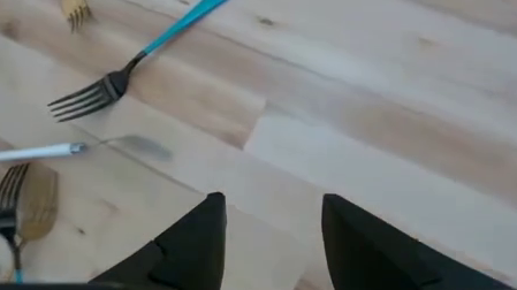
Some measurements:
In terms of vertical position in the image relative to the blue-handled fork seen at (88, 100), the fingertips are further down.
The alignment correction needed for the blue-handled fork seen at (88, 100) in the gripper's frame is 14.7 cm left and 2.2 cm down.
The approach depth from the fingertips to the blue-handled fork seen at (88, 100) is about 22.8 cm.
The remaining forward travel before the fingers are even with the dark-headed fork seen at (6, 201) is 18.0 cm.
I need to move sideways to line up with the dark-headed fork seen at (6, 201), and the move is 20.9 cm left.
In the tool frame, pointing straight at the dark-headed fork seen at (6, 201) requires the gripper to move down.
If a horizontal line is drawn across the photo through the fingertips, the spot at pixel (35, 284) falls below it.
